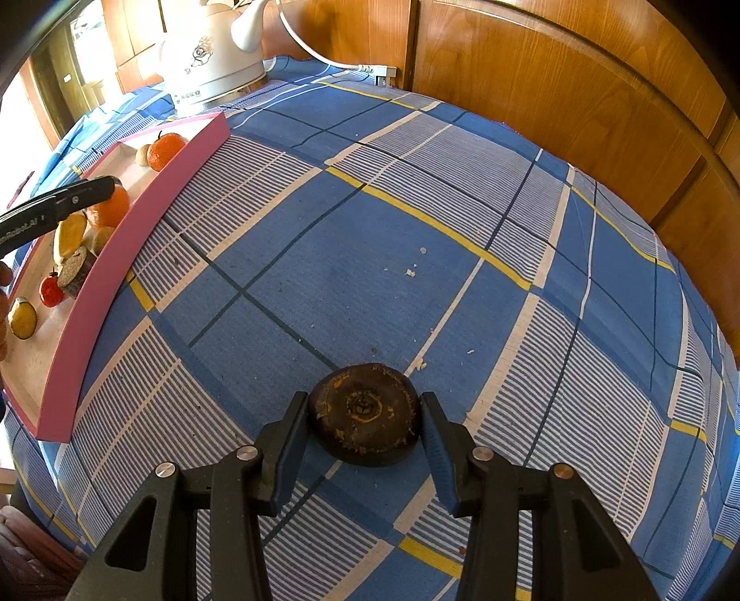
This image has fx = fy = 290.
i need the depth for the blue checked cloth at (416, 207) Around 175 millimeters.
From where the camera stands, is point (560, 382) or the dark brown round fruit at (365, 413) closer? The dark brown round fruit at (365, 413).
From the blue checked cloth at (416, 207), how far is the dark brown round fruit at (365, 413)? Around 136 millimeters.
In terms of distance to the camera, which is greater: point (354, 106) or point (367, 257)? Point (354, 106).
quick q: point (388, 222) under 110 millimeters from the cam? Write 1 for yes and 0 for no. 0
Looking at this photo, what's the depth of point (205, 218)? Around 166 millimeters.
